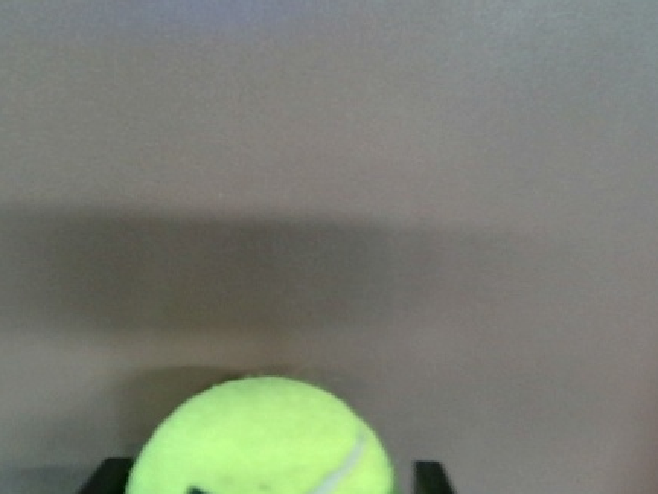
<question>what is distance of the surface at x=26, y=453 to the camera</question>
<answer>Looks like 5.7 in.</answer>
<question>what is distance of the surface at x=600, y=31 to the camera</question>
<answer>Looks like 6.9 in.</answer>
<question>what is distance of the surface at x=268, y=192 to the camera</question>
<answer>Looks like 5.9 in.</answer>
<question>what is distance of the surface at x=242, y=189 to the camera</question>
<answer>Looks like 5.8 in.</answer>
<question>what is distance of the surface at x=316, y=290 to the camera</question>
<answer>Looks like 6.4 in.</answer>
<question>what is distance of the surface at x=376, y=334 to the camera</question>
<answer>Looks like 6.9 in.</answer>
